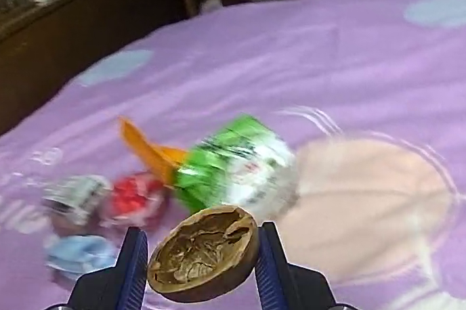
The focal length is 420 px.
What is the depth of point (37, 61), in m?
0.864
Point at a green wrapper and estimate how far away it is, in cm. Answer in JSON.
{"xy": [244, 165], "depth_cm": 29.9}
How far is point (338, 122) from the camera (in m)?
0.380
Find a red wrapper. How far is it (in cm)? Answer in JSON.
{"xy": [139, 199], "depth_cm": 33.4}
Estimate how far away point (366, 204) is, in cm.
28.2
